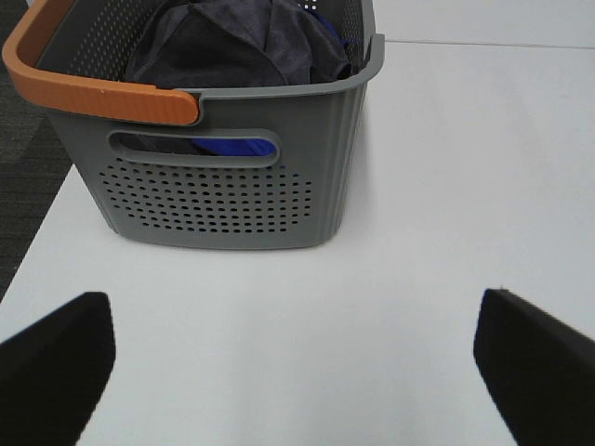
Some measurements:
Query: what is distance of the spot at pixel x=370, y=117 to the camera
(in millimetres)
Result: roughly 576 millimetres
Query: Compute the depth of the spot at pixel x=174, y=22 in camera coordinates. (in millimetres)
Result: roughly 514 millimetres
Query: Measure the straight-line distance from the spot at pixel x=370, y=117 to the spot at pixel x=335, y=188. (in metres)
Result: roughly 0.229 metres
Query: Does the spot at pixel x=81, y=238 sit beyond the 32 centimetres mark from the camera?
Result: yes
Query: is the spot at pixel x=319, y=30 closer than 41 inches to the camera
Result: yes
